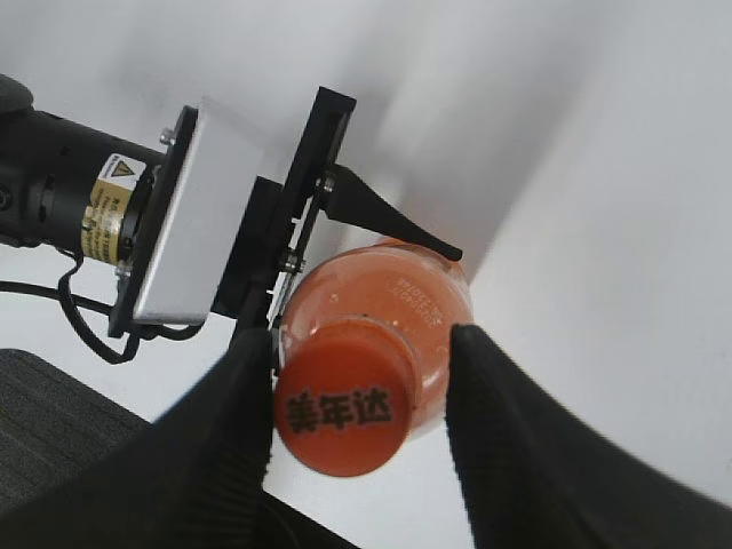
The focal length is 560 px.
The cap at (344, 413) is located 1.1 centimeters from the end effector's fingertips.
